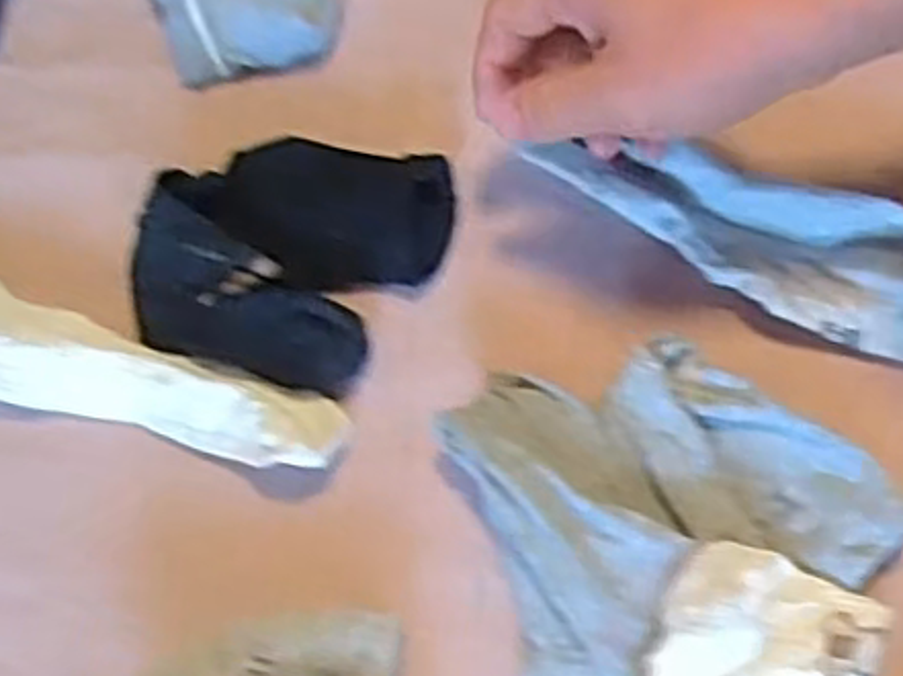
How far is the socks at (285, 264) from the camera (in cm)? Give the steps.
Opposite edges: (130, 260), (445, 260)
Real size ≈ 13.5 cm
Apparent size = 445 - 130 = 315 px
Focal length ≈ 1210 px
Distance = focal length × real size / apparent size = 1210 × 13.5 / 315 = 51.9 cm
